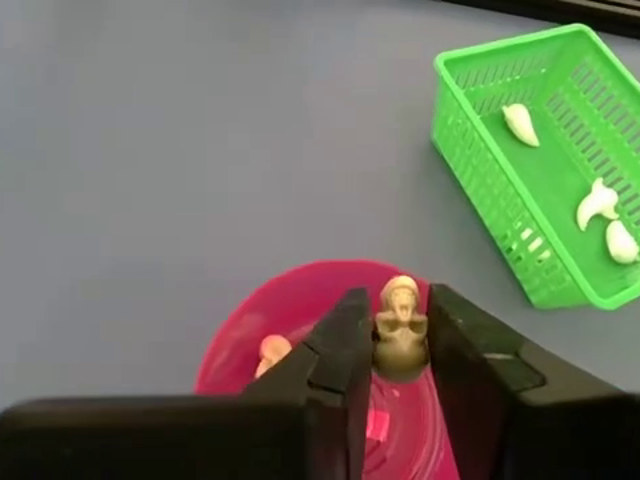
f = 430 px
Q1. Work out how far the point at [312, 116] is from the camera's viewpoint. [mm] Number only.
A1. 280

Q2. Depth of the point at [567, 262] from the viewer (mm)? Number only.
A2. 181

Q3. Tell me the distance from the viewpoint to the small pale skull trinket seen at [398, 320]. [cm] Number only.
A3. 9.9

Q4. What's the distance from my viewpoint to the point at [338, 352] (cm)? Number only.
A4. 7.1

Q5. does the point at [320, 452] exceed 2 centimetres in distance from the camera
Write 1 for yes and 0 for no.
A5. 1

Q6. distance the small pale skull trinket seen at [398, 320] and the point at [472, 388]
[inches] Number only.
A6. 1.1

